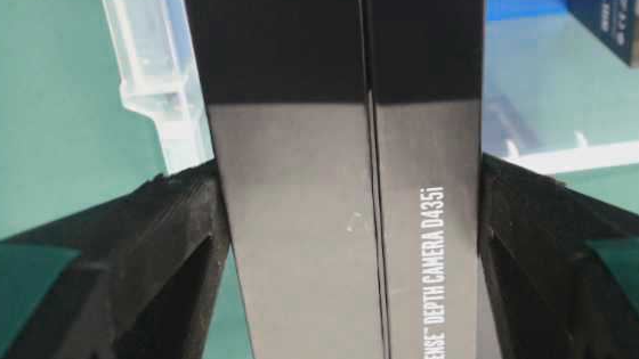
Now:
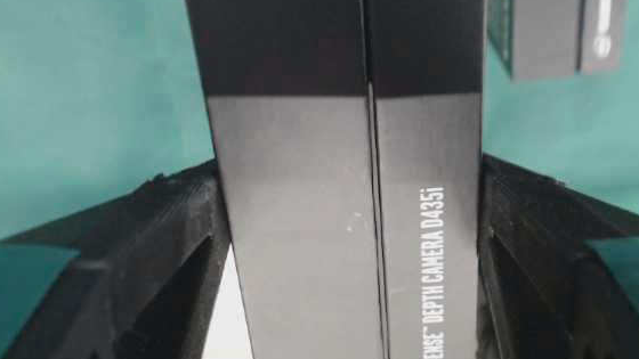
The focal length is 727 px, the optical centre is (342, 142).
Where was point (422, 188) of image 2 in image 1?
moved
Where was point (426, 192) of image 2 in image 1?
moved
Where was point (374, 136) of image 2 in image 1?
moved
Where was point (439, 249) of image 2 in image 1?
moved
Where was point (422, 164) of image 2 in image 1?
moved
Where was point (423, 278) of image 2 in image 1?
moved
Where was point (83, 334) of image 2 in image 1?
on the gripper
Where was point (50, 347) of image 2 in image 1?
on the gripper
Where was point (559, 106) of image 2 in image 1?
hidden
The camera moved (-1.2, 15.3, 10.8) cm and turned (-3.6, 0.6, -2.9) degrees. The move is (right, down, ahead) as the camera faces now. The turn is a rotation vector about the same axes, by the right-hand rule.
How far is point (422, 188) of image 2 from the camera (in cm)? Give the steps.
Same point in image 1: it moved, so can't triangulate
Depth by eye ≈ 14.8 cm
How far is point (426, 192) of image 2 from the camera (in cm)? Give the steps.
Same point in image 1: it moved, so can't triangulate
Depth by eye ≈ 14.8 cm
